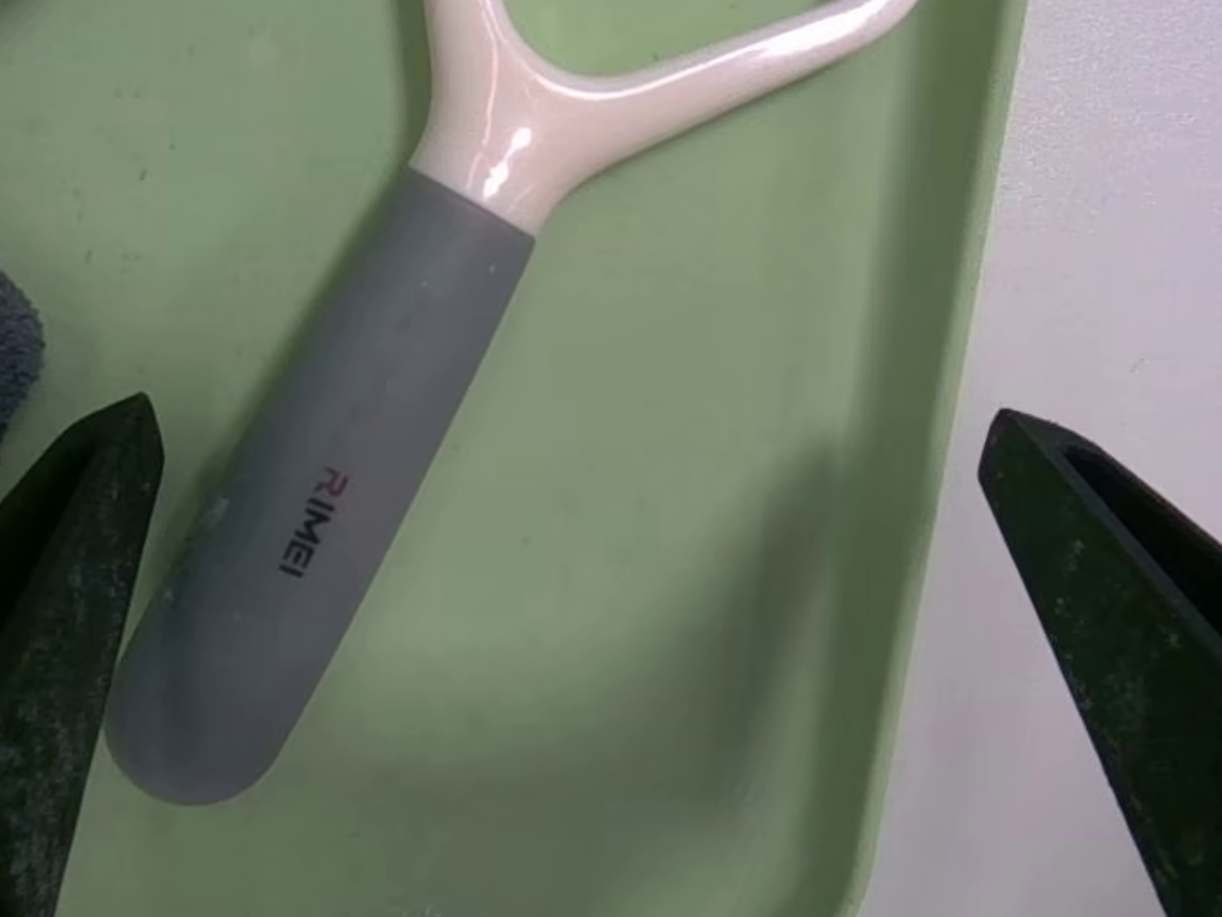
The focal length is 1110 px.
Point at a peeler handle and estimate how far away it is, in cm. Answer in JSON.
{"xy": [256, 603], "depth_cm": 13.1}
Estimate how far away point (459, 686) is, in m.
0.159
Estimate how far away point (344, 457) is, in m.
0.127
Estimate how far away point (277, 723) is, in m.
0.140
